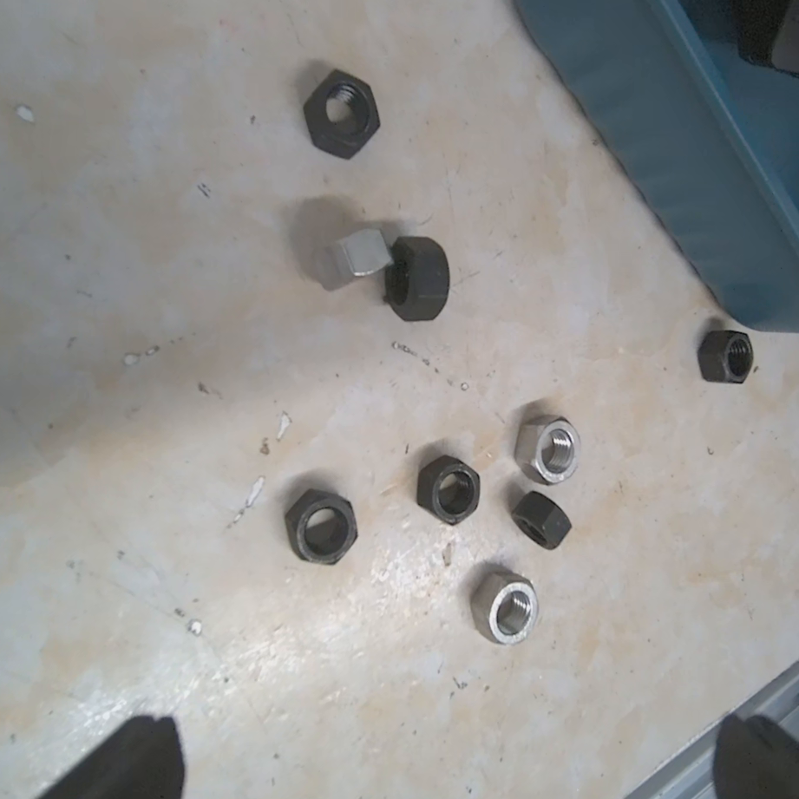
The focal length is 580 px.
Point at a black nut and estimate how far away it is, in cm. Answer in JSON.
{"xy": [343, 120], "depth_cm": 18.8}
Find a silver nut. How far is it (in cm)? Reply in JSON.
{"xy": [506, 597], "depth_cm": 23.1}
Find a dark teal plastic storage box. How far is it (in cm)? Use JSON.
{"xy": [766, 206], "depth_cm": 20.6}
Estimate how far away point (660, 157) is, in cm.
22.2
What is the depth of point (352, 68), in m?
0.192
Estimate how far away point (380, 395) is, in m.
0.204
